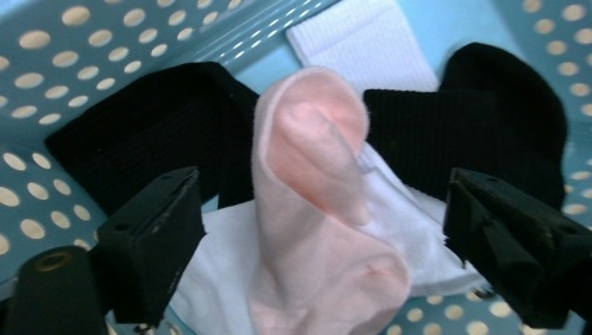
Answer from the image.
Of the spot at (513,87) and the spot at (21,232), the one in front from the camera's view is the spot at (21,232).
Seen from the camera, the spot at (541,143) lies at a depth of 17.8 centimetres.
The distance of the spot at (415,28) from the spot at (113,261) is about 20.0 centimetres.
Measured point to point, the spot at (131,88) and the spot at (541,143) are 23.3 centimetres apart.
